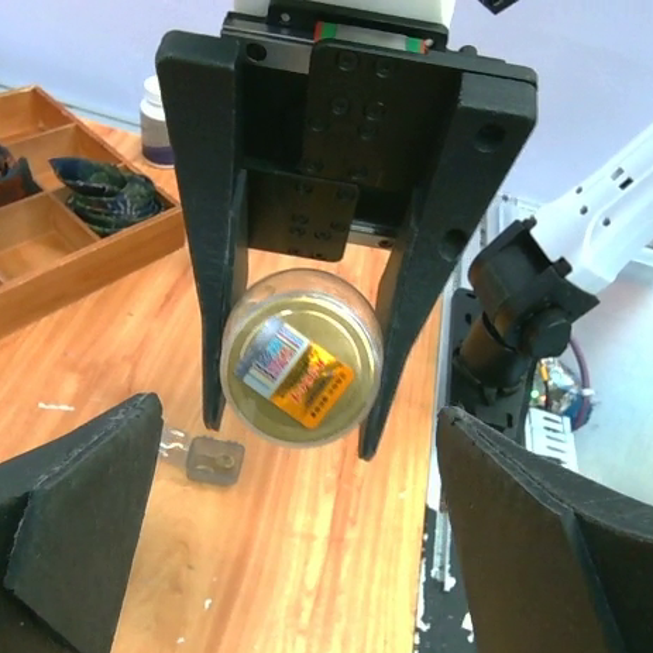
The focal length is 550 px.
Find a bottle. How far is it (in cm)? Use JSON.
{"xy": [154, 133], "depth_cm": 59.8}
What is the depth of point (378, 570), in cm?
38.6
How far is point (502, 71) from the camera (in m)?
0.144
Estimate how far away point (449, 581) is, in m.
0.390
